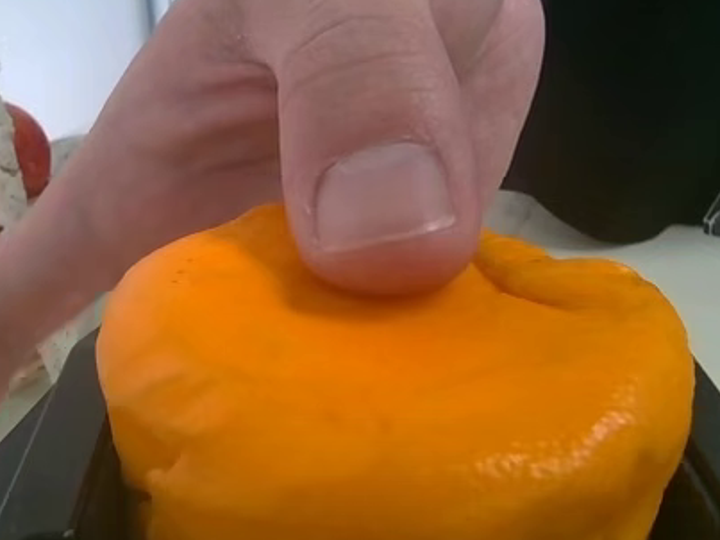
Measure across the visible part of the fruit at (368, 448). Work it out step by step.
Real span ~ 4.9 cm
Edges: (117, 448), (683, 448)
Span in pixels = 683 - 117 = 566 px
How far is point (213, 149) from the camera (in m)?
0.131
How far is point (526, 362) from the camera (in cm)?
6.1
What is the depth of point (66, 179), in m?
0.145
